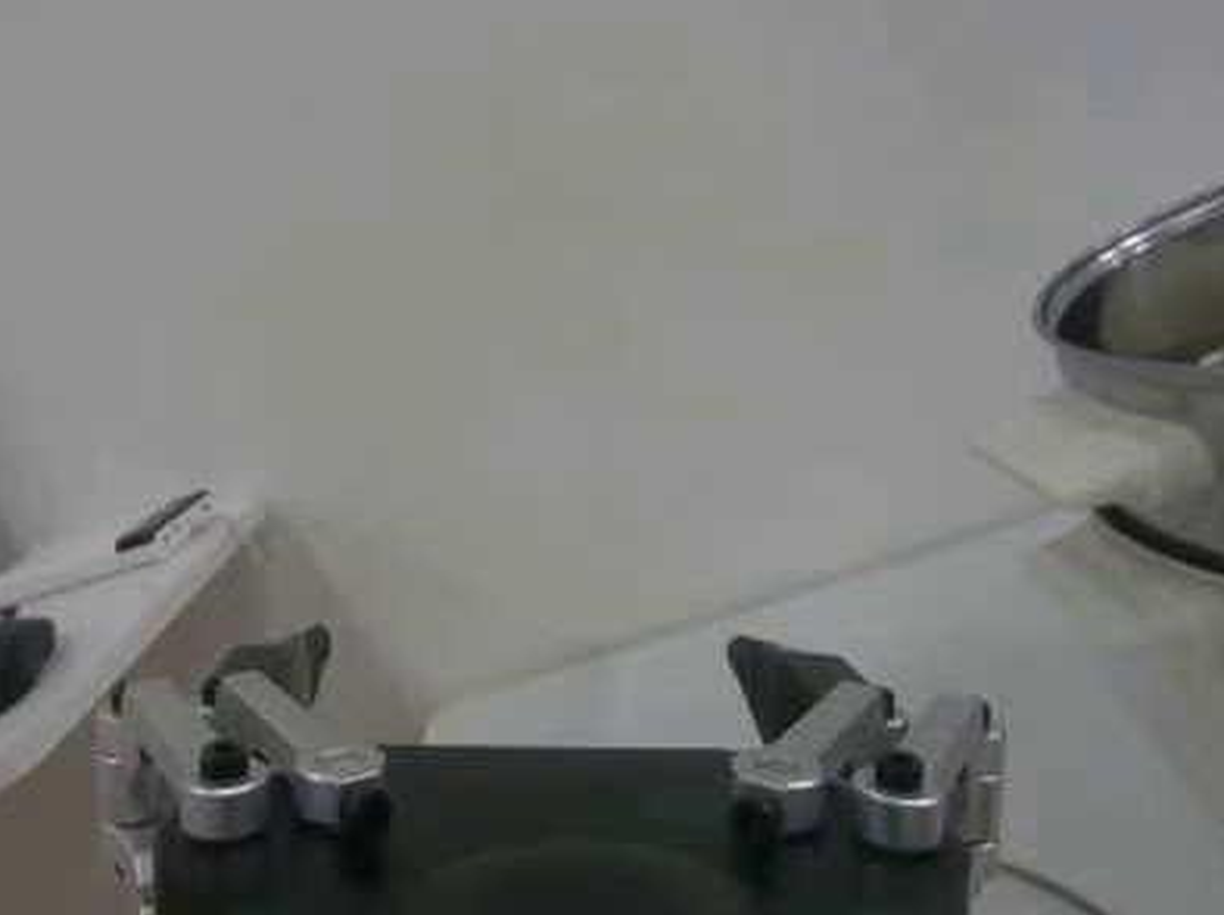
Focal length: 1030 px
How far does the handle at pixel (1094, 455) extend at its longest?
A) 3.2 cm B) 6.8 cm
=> B
